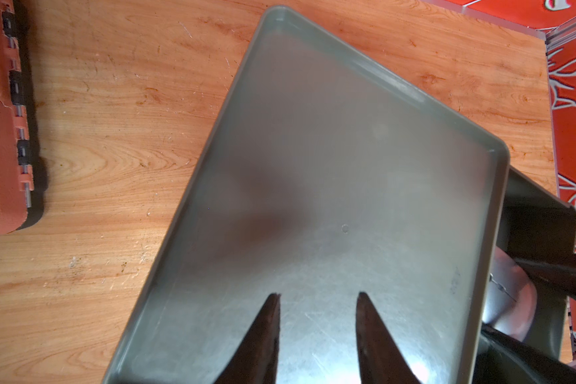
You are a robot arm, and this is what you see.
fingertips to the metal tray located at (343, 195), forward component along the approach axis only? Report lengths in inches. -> 2.2 in in the pointing direction.
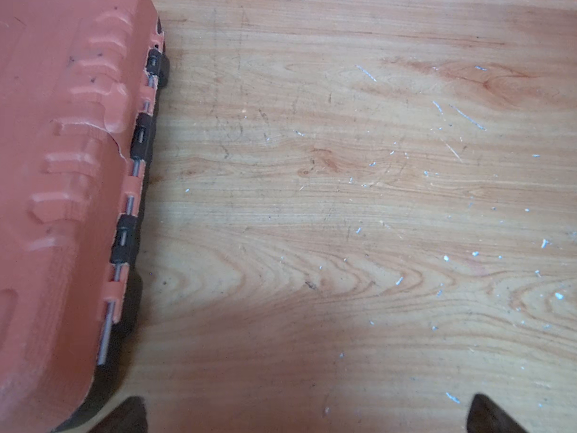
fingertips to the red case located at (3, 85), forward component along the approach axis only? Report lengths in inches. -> 4.5 in in the pointing direction.
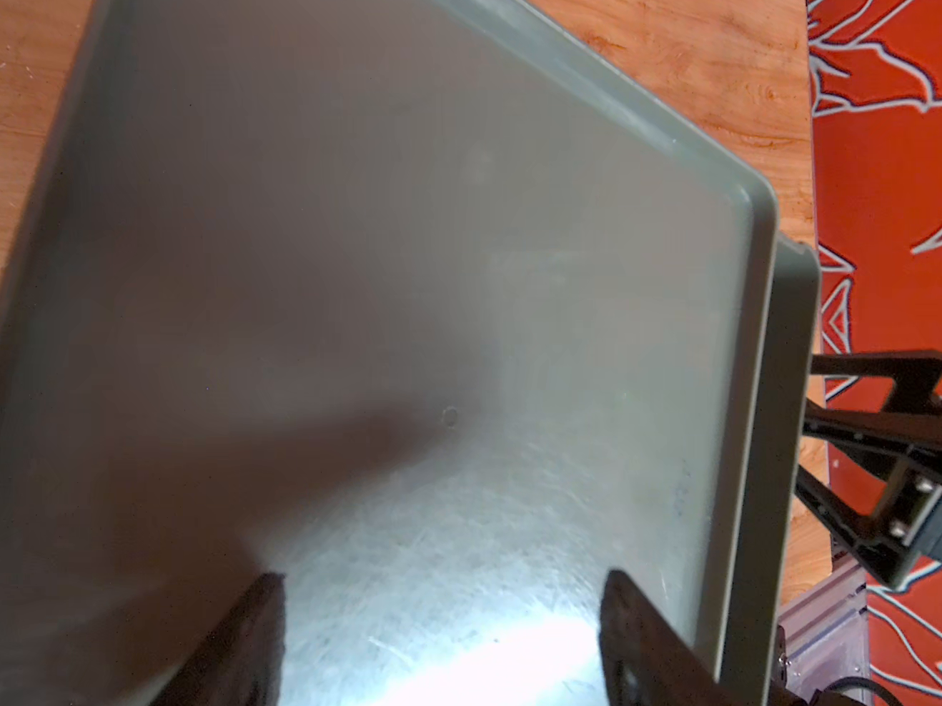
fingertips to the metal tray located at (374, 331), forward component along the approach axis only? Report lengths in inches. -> 1.4 in in the pointing direction.
